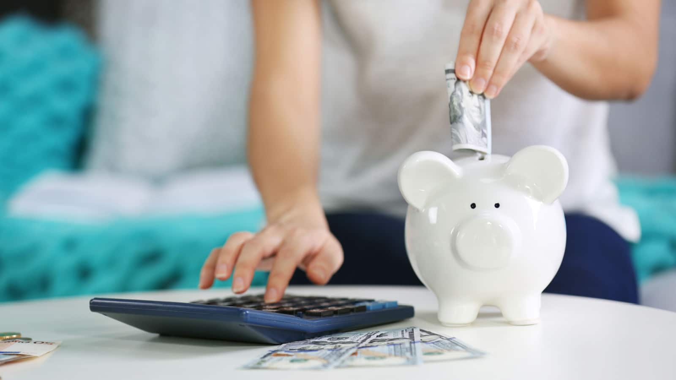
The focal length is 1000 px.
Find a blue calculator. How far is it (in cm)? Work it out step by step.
Pixel: (252, 316)
Endpoints: (92, 310), (411, 316)
Apparent size = sqrt((411 - 92)**2 + (316 - 310)**2) = 319 px
Real size ~ 21.9 cm
Distance from the camera = focal length * real size / apparent size = 1000 * 21.9 / 319 = 68.7 cm
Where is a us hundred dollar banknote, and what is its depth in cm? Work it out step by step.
Pixel: (313, 351)
Endpoints: (244, 366), (378, 332)
Apparent size = sqrt((378 - 244)**2 + (366 - 332)**2) = 138 px
Real size ~ 8.9 cm
Distance from the camera = focal length * real size / apparent size = 1000 * 8.9 / 138 = 64.5 cm
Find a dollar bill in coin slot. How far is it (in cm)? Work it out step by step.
Pixel: (468, 115)
Endpoints: (451, 61), (480, 153)
Apparent size = sqrt((480 - 451)**2 + (153 - 61)**2) = 96 px
Real size ~ 7.2 cm
Distance from the camera = focal length * real size / apparent size = 1000 * 7.2 / 96 = 75.0 cm
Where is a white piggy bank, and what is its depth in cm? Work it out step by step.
Pixel: (486, 229)
Endpoints: (478, 157), (509, 321)
Apparent size = sqrt((509 - 478)**2 + (321 - 157)**2) = 167 px
Real size ~ 11.9 cm
Distance from the camera = focal length * real size / apparent size = 1000 * 11.9 / 167 = 71.3 cm
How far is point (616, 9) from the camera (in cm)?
105.3
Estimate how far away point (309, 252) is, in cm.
91.9
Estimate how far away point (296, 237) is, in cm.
91.6
